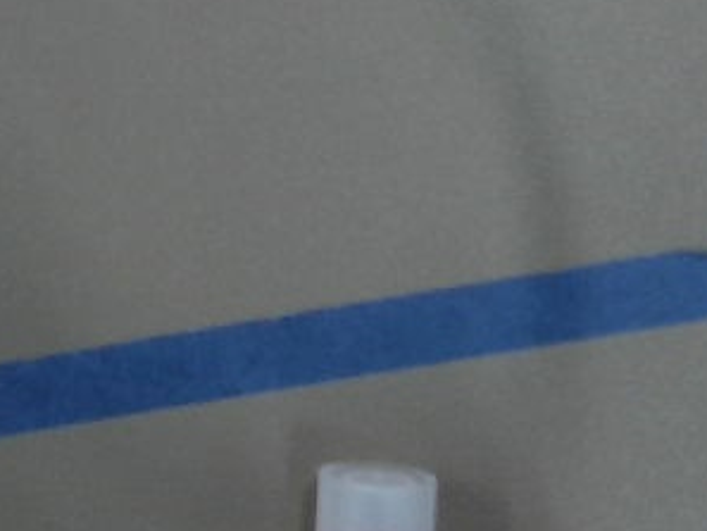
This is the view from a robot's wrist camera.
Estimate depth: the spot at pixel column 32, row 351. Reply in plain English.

It's 15.4cm away.

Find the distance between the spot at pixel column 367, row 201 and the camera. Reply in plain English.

Somewhere near 15.6cm.

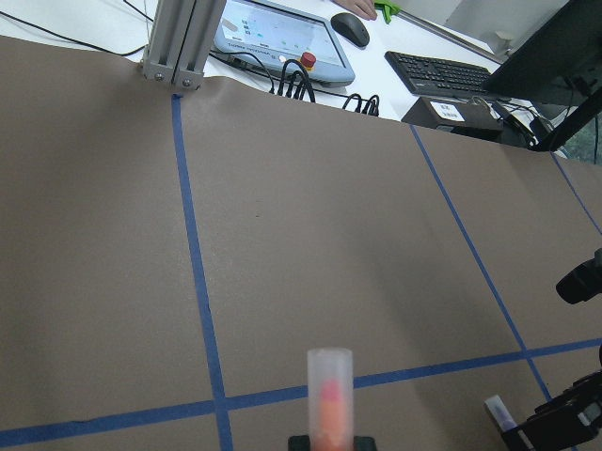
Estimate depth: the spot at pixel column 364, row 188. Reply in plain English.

It's 58.0cm away.

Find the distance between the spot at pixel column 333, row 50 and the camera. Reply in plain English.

Somewhere near 93.0cm.

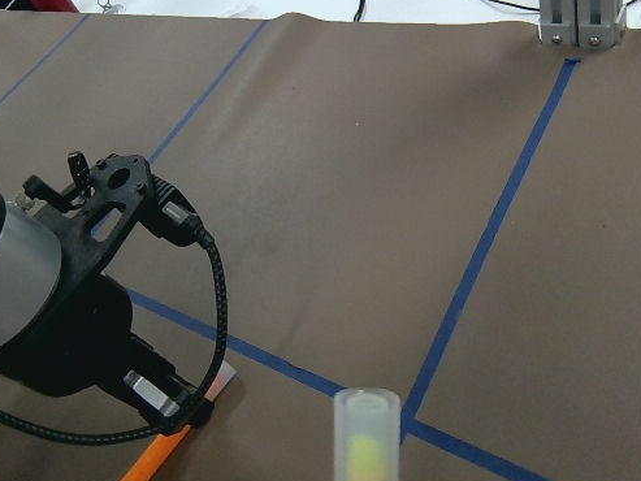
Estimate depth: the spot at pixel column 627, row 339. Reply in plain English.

It's 38.0cm away.

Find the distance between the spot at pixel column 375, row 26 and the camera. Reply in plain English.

Somewhere near 67.7cm.

